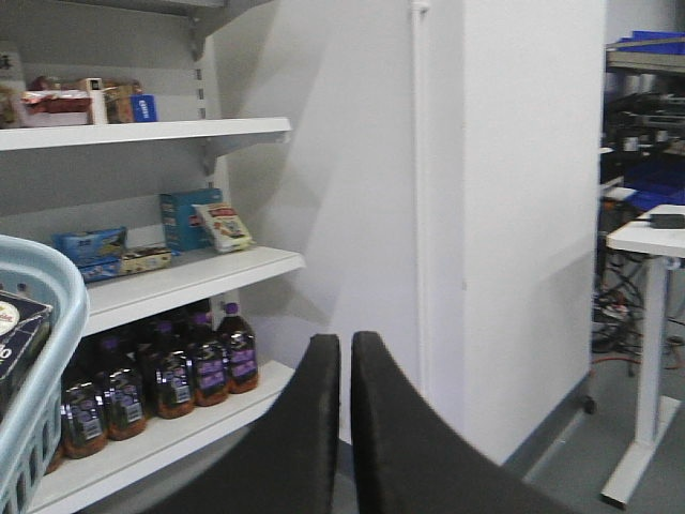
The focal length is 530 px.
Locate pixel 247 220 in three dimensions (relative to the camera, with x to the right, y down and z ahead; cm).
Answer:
(-28.4, -5.8, 162.0)

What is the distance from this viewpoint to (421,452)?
7.3 centimetres

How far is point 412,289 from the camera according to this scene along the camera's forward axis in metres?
1.316

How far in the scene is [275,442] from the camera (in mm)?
74

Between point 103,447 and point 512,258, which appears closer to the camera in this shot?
point 103,447

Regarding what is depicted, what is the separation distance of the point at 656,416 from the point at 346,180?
113.9cm

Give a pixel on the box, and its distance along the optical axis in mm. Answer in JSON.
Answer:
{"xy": [16, 332], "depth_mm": 255}

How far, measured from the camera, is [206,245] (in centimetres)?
147.8

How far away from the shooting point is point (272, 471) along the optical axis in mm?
67

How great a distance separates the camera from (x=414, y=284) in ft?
4.293

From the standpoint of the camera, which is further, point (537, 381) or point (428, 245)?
point (537, 381)

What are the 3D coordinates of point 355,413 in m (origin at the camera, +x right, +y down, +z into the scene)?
(0.003, 0.032, 0.097)

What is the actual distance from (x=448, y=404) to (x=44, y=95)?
1.103m

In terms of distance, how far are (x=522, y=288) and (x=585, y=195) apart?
510 millimetres

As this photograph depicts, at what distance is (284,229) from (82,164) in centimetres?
54.1

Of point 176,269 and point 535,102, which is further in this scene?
point 535,102

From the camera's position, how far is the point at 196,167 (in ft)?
5.015

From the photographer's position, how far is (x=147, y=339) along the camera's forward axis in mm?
1202
